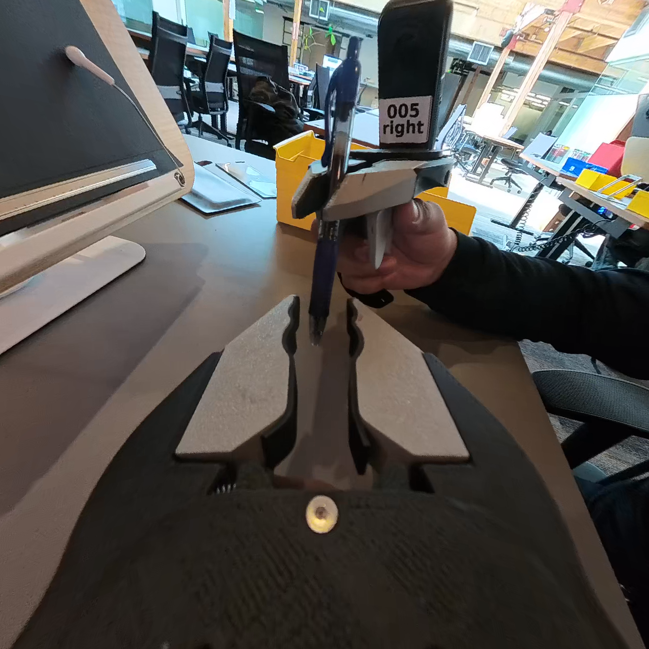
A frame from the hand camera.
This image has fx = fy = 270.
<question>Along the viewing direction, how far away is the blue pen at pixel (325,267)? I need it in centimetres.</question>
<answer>13.4 cm</answer>
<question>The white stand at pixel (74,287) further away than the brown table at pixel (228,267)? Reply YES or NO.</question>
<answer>NO</answer>
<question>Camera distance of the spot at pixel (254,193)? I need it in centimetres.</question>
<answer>50.9 cm</answer>
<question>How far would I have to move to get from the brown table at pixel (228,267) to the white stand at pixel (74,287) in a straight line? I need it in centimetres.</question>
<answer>13.8 cm</answer>
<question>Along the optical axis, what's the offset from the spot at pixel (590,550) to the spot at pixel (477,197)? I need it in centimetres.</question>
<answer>415.4 cm</answer>
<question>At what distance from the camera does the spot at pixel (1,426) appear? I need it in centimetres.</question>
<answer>15.7 cm</answer>
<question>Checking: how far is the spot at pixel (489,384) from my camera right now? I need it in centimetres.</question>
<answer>26.9 cm</answer>
